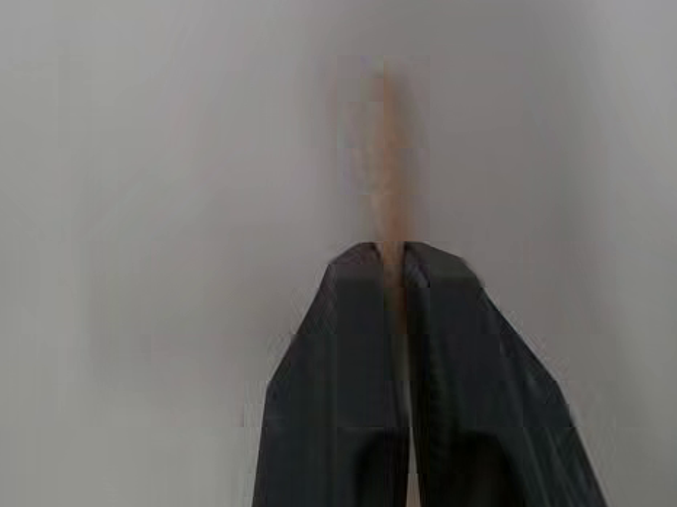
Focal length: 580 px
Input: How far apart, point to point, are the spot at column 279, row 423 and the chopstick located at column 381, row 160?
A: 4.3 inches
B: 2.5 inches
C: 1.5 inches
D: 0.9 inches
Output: B
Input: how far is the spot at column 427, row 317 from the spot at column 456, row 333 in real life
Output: 0.2 inches
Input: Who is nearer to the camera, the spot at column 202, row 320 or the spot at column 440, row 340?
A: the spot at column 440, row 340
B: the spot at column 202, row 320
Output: A
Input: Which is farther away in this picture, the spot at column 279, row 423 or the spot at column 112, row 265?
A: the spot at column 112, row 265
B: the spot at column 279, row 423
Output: A
